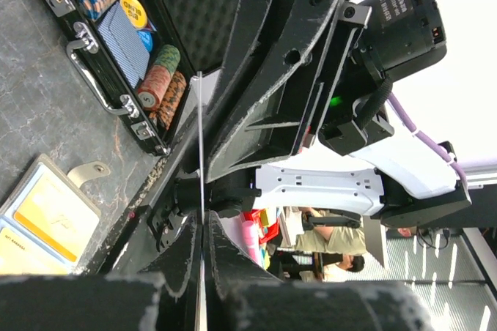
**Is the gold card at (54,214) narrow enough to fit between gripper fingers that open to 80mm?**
yes

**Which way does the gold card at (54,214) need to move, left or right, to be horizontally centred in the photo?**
right

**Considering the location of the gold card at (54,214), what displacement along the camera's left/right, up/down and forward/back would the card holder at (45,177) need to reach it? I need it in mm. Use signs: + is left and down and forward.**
(-5, 36, 6)

